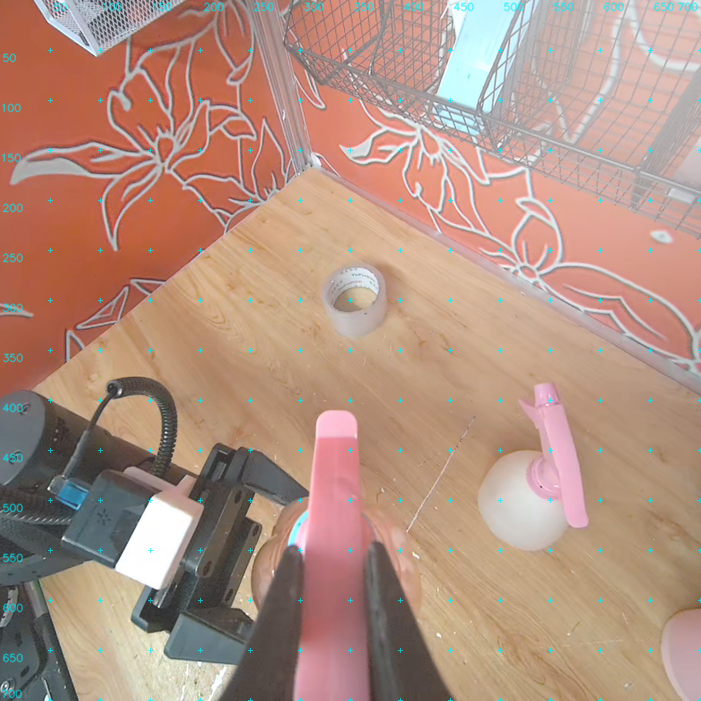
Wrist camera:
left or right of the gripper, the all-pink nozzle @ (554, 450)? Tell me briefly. Looks like right.
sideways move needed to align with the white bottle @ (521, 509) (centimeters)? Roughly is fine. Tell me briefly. About 16 centimeters right, I think.
